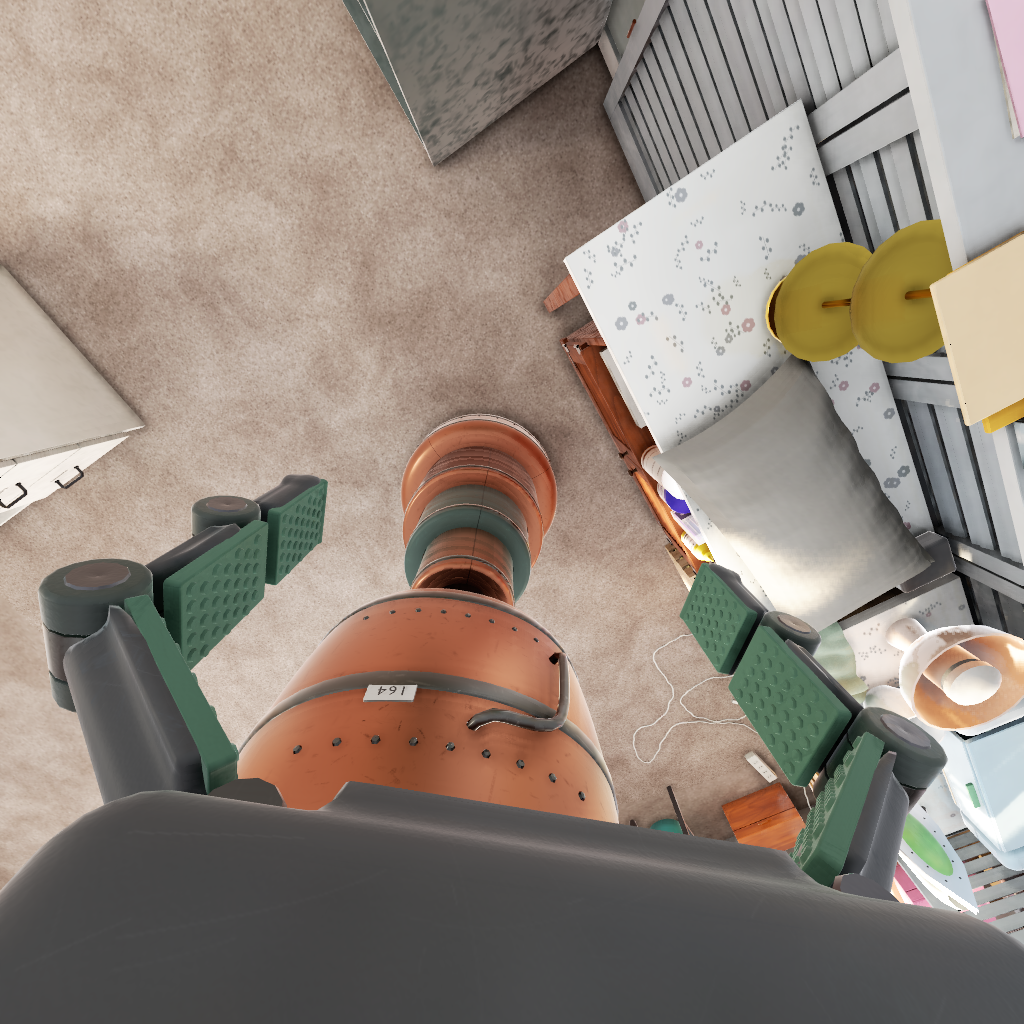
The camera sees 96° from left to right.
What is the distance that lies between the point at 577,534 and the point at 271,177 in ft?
4.832

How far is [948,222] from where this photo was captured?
0.387 m

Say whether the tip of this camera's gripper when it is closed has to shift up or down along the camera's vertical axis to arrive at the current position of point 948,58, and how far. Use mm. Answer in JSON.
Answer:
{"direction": "up", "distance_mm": 353}

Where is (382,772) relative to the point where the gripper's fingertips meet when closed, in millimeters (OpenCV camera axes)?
(-96, 178, 168)

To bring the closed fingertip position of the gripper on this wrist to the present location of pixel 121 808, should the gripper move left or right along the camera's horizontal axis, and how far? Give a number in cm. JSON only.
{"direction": "left", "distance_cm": 3.2}

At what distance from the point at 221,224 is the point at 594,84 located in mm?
1144

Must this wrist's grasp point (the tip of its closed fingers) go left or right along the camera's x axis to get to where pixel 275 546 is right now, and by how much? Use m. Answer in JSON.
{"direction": "left", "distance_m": 0.069}

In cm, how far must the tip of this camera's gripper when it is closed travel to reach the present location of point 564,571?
164.4

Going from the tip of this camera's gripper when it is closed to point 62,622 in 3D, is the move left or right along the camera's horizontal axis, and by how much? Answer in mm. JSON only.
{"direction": "left", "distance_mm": 79}

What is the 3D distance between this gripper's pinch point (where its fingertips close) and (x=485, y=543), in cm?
79.5

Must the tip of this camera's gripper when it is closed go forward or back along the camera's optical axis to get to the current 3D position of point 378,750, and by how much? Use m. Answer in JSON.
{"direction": "forward", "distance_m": 0.184}

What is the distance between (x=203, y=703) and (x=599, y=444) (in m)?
1.607

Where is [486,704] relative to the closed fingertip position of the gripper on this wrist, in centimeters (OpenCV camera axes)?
(-2.4, 16.1, 24.7)

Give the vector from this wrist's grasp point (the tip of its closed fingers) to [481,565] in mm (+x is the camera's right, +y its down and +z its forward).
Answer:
(-58, 86, 694)

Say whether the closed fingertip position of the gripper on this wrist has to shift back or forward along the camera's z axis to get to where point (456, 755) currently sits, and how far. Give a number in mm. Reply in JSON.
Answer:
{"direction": "forward", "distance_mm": 191}

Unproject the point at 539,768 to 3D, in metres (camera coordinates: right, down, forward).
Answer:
(0.023, 0.213, 0.380)

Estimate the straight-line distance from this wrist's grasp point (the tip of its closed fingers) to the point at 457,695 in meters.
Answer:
0.295

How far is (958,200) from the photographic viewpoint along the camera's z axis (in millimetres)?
374

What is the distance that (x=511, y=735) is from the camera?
1.298 ft

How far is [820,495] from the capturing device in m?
0.744
